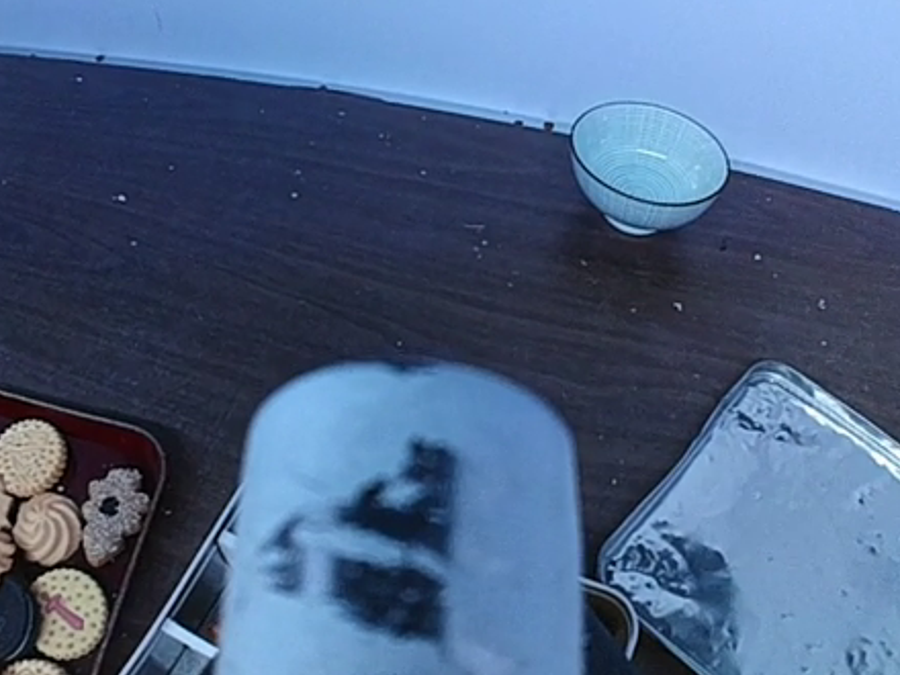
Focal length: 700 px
the shallow metal tray near (798,559) distance along gripper axis (centimetres): 14.9
sideways offset of the pale blue ribbed bowl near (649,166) from fingertips (centimetres; count right as positive): 17.5
end effector lateral offset to the dark red tray near (103,442) (centimetres; use signs: + is right): -17.2
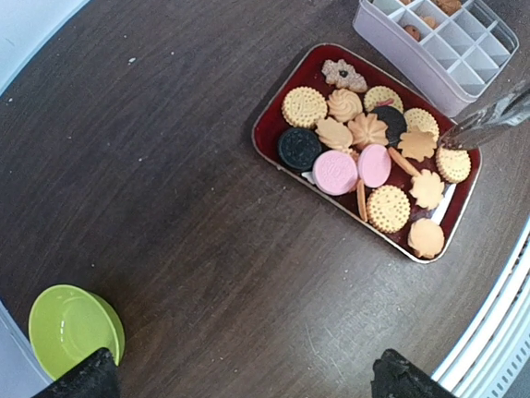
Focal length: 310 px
the small lime-green bowl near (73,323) distance along gripper axis (centimetres): 15.4
sideways offset of the dark red tray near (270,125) from fingertips (centimetres; count right as positive): 2.5
end effector lateral offset to the small lime-green bowl (centimetres; use signs: + is right): -19.2
